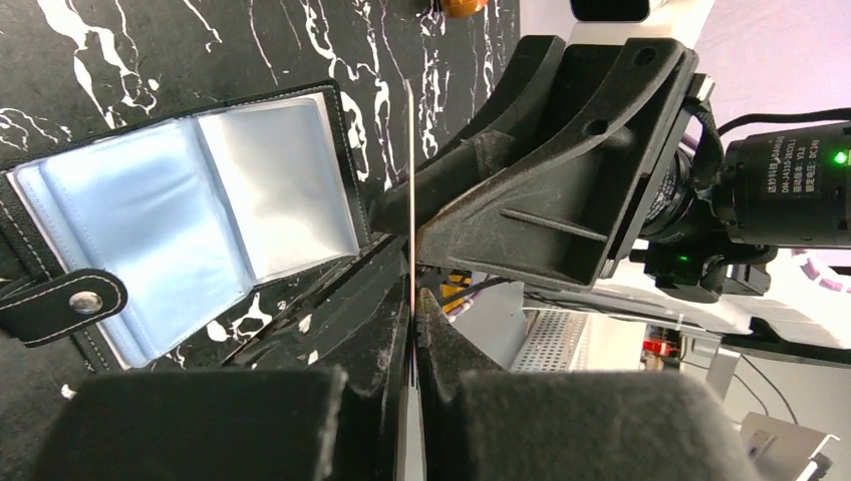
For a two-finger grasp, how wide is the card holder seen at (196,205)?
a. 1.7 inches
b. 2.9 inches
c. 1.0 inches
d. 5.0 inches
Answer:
d
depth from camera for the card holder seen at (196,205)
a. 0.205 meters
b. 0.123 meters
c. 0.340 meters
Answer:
a
